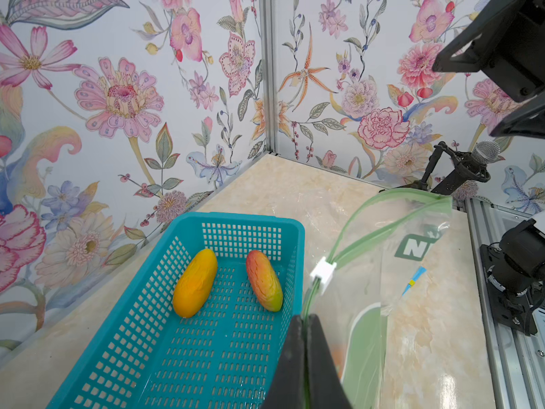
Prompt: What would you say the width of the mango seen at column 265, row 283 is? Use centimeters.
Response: around 4.8 centimeters

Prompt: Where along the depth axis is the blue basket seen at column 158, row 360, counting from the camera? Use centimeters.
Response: around 36.3 centimeters

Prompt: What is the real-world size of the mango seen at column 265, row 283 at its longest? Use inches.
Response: around 4.7 inches

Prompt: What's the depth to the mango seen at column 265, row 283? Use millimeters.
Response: around 418 millimeters

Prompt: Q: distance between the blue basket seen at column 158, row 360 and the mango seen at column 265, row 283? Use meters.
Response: around 0.194 meters

